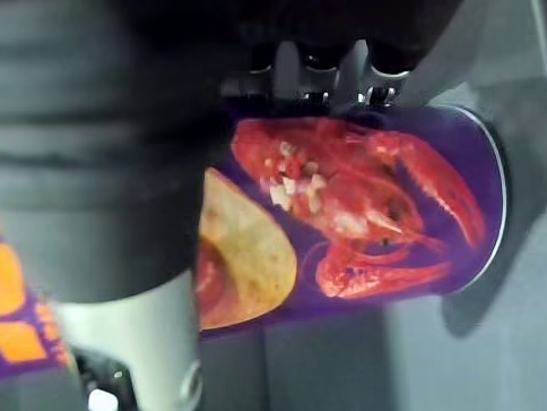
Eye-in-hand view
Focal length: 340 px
[request] Estimate how far from the lens the chips can located at x=365, y=210 is.
[reply] 11 centimeters
